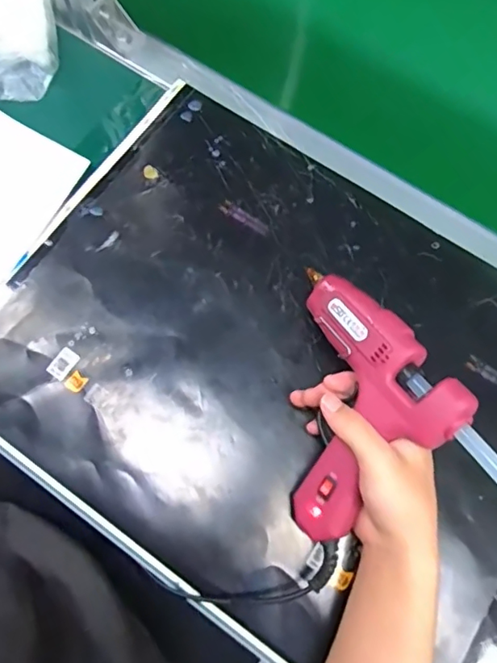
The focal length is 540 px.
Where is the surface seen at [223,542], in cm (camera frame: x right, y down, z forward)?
(-1.8, 15.5, 41.5)

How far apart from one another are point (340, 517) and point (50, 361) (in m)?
0.26

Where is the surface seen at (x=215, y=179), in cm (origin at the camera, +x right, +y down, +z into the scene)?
(-3.1, -14.4, 50.1)

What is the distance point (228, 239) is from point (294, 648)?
0.32 m

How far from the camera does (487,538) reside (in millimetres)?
423

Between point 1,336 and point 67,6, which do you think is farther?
point 67,6

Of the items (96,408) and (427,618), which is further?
(96,408)

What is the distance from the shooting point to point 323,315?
40.6cm

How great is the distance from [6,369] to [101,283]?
10.3 cm

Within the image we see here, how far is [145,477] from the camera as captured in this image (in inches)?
16.86

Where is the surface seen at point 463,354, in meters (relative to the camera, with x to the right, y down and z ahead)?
(0.182, 0.018, 0.456)

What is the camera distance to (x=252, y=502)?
1.390 ft

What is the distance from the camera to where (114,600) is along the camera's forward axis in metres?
0.54

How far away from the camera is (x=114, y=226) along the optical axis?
490mm

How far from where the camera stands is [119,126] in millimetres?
515

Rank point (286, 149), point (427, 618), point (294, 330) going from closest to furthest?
point (427, 618)
point (294, 330)
point (286, 149)

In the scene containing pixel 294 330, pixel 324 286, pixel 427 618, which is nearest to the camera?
pixel 427 618

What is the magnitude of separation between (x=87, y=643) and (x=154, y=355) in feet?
0.77

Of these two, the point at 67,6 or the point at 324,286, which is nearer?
the point at 324,286

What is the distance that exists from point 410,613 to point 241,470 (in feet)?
0.50

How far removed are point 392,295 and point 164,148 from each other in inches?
9.98

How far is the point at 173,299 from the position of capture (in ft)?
1.54

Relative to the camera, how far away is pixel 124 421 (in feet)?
1.45
